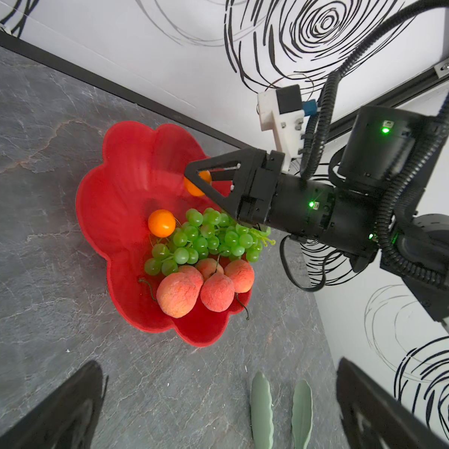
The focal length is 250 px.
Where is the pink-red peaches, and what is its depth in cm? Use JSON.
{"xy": [179, 293], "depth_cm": 24.9}
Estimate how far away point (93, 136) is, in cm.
29.5
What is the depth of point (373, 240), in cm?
23.1
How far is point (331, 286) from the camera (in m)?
0.681
